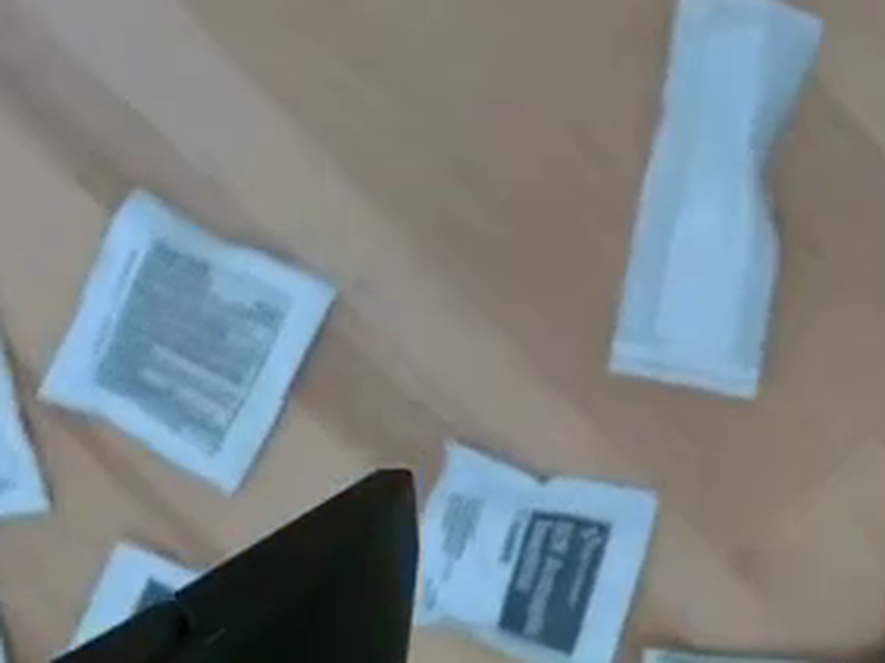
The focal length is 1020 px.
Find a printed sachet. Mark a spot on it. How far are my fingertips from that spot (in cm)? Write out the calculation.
Where the fingertips would meet: at (677, 500), depth ≈ 11.0 cm
Printed sachet: at (542, 567), depth ≈ 24.4 cm
Forward = object depth − fingertip depth = 24.4 − 11.0 = 13.4 cm
Right of the fingertips ≈ -2.0 cm
Down from the fingertips ≈ 4.0 cm
Total distance = √(forward² + right² + down²) = √(13.4² + (-2.0)² + 4.0²) = 14.1 cm
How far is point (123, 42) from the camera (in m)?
0.22
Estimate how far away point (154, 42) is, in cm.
22.4
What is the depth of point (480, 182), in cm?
23.0
